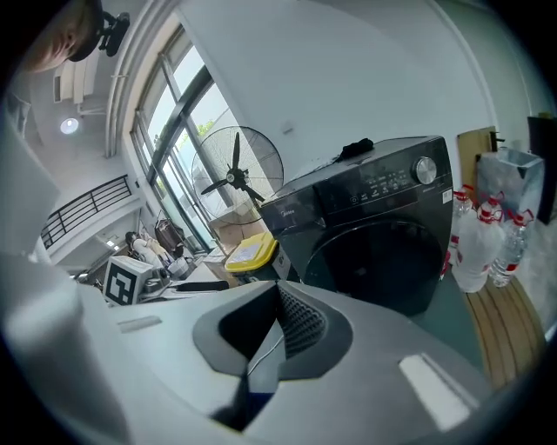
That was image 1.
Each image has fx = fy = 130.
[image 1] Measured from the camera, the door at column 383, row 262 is 13.3 in away.
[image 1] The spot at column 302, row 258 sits 18.5 in from the camera.
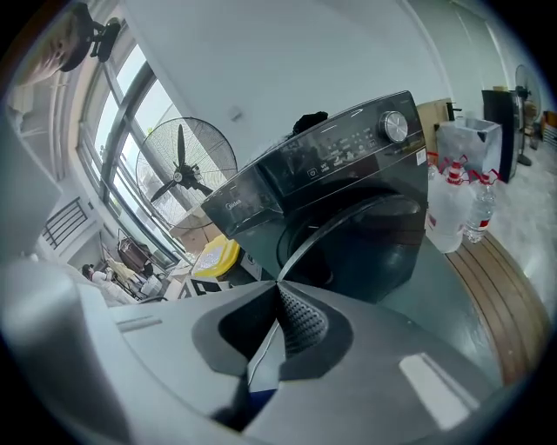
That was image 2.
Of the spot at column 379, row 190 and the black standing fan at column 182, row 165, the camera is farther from the black standing fan at column 182, row 165.
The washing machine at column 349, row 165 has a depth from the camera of 9.3 in.
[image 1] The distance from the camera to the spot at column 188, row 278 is 93.6 in.
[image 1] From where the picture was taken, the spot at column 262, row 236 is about 40.2 in away.
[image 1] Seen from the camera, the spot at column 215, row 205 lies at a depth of 85.6 in.
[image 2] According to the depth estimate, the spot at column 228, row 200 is 11.7 in from the camera.
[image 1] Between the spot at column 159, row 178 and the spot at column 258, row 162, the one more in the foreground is the spot at column 258, row 162.
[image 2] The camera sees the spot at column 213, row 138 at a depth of 28.7 in.
